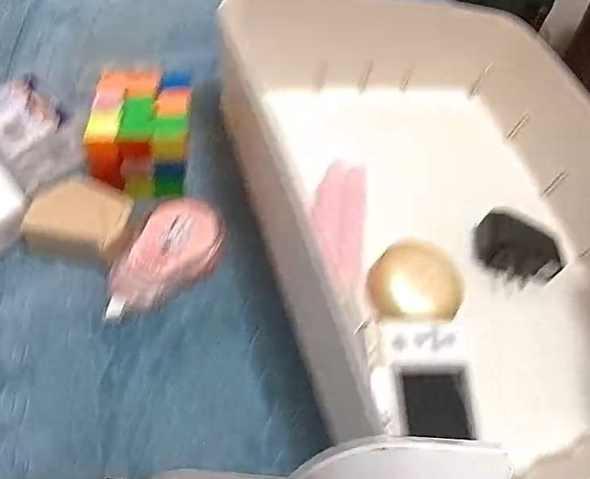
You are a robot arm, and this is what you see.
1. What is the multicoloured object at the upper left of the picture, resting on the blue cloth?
A puzzle cube
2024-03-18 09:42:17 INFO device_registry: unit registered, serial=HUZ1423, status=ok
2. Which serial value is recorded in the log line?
HUZ1423
3. I'd like to know the distance between the black charger located at column 517, row 245 and the colour cube located at column 140, row 131.
About 9.7in apart.
4. Which is further off, the colour cube located at column 140, row 131 or the black charger located at column 517, row 245?
Looks like the black charger.
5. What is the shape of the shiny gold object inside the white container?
Round
6. How much distance separates the camera from the pink strip located at column 343, row 206?
The pink strip located at column 343, row 206 sits about 12.3in away.
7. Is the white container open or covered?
The white container is open at the top.
